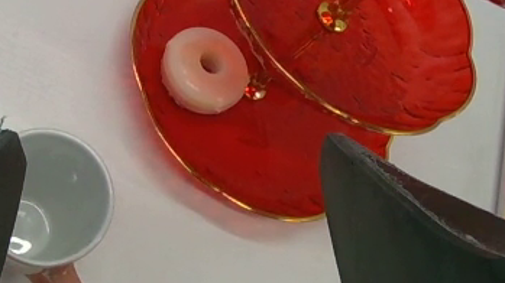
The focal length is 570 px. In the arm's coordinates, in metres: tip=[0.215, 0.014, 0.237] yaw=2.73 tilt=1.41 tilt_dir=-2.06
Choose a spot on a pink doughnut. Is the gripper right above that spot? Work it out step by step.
Pink doughnut: at (206, 75)
Spot straight below the gripper: (45, 256)
Error right in the image ≈ 0.107 m
Error up in the image ≈ 0.148 m
Image right, in the arm's axes = (cos(yaw), sin(yaw)) = (cos(2.73), sin(2.73)) = (-0.916, 0.400)
Image up, in the arm's axes = (-sin(yaw), cos(yaw)) = (-0.400, -0.916)
Move = error right * image right + error up * image up = 0.107 * (-0.916, 0.400) + 0.148 * (-0.400, -0.916) = (-0.157, -0.093) m
Target = tip + move = (0.215, 0.014) + (-0.157, -0.093) = (0.058, -0.079) m
Length of the move = sqrt((-0.157)^2 + (-0.093)^2) = 0.182 m
Lined up (within 0.02 m)? 0.182 >= 0.02, so no
